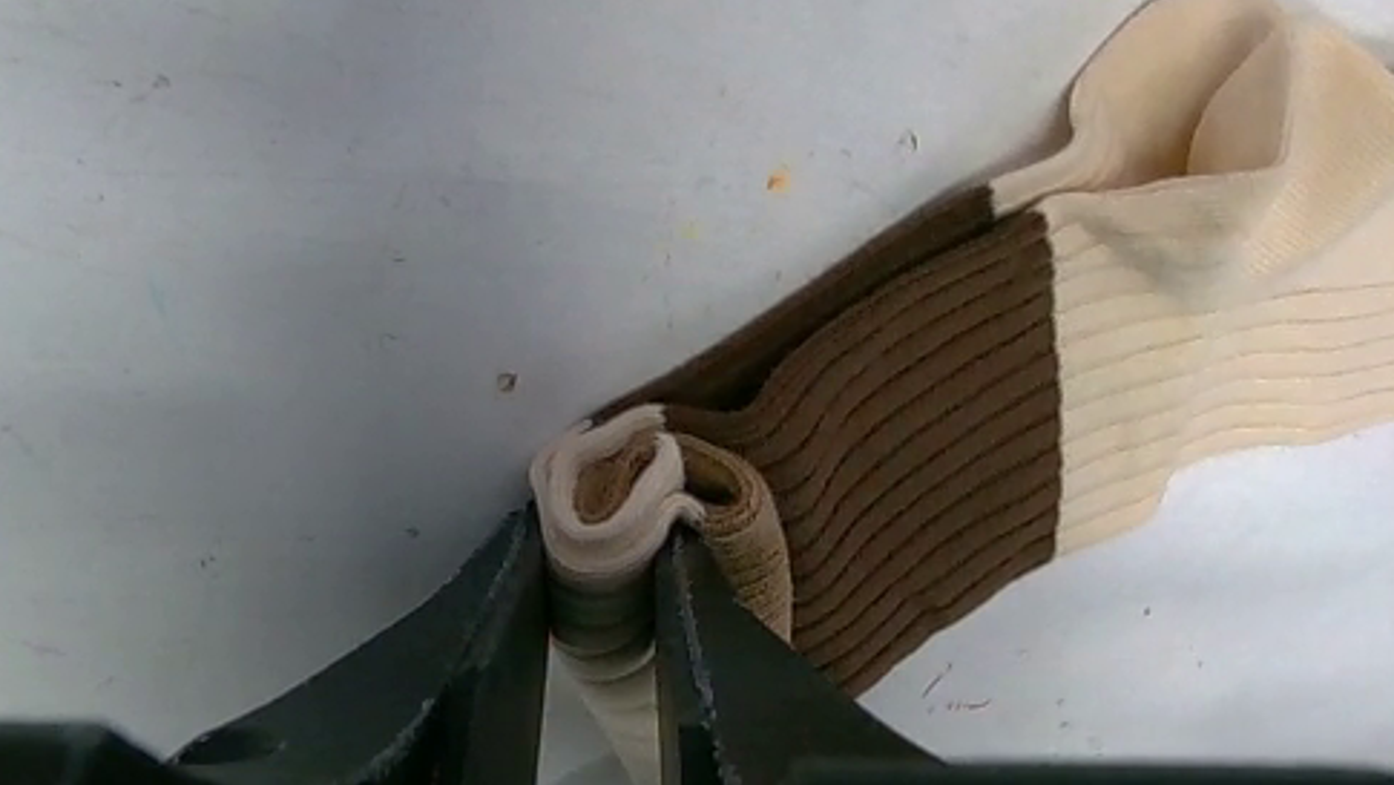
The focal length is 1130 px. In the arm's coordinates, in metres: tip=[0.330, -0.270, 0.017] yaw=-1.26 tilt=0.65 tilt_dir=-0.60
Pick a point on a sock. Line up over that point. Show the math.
Sock: at (1280, 240)
Going straight down, the gripper lands at: (603, 540)
Error right in the picture ~ 0.116 m
Error up in the picture ~ 0.027 m
Picture right, in the arm's axes = (cos(yaw), sin(yaw)) = (cos(-1.26), sin(-1.26)) = (0.306, -0.952)
Picture up, in the arm's axes = (-sin(yaw), cos(yaw)) = (0.952, 0.306)
Move = error right * picture right + error up * picture up = 0.116 * (0.306, -0.952) + 0.027 * (0.952, 0.306) = (0.061, -0.102) m
Target = tip + move = (0.330, -0.270) + (0.061, -0.102) = (0.391, -0.372) m
Length of the move = sqrt(0.061**2 + (-0.102)**2) = 0.119 m
Lined up before the move (within 0.02 m)? 0.119 >= 0.02, so no
